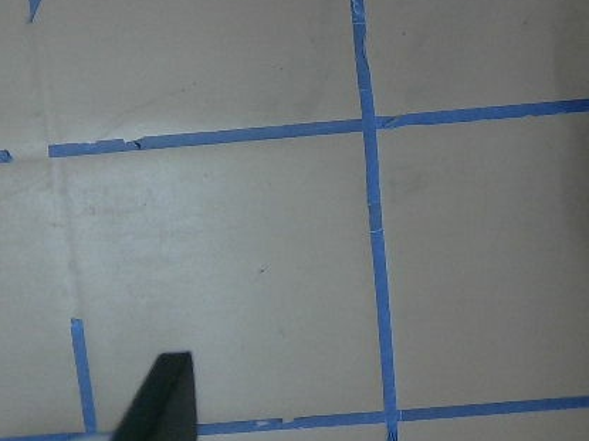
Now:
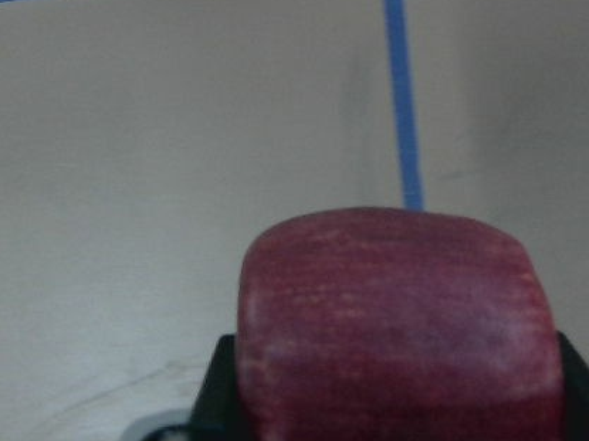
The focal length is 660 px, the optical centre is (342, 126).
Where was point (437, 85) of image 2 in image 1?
out of view
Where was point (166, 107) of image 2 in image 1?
out of view
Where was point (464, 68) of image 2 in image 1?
out of view
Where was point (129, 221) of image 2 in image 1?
out of view
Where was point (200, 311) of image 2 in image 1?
[214, 49]
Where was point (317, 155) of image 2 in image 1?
out of view
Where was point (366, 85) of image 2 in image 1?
out of view
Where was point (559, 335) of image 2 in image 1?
on the gripper
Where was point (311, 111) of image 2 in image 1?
out of view
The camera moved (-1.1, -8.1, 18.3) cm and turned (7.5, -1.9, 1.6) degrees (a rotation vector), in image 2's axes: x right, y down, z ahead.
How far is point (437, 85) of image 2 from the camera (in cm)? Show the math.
In image 1: out of view, so can't triangulate
Estimated depth ≈ 32.1 cm
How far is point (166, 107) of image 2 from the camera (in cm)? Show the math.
In image 1: out of view, so can't triangulate
Estimated depth ≈ 32.8 cm
